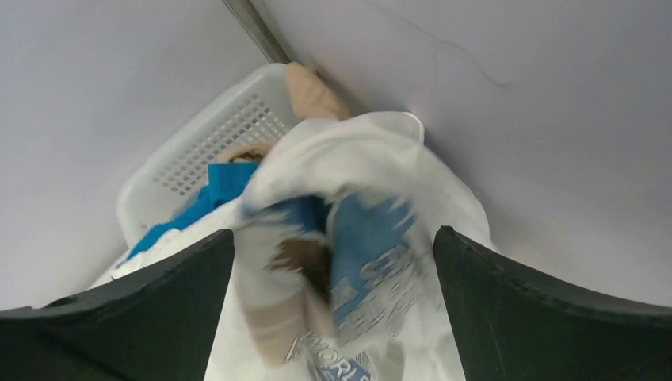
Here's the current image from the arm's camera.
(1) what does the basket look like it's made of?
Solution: White plastic, by the look of it
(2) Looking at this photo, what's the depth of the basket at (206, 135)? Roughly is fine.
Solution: 43 centimetres.
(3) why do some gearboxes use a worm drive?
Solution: It gives a large speed reduction in a compact space and often resists being driven backwards.
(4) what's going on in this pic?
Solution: A wrist-camera view of two dark gripper fingers over a blurry bunched-up white cloth with blue and brown parts, with a white perforated basket of fabric behind it.
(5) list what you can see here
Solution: Two black gripper fingers, a white cloth with blue and brown on it, some bright blue and tan fabric, a white basket and plain grey surfaces.
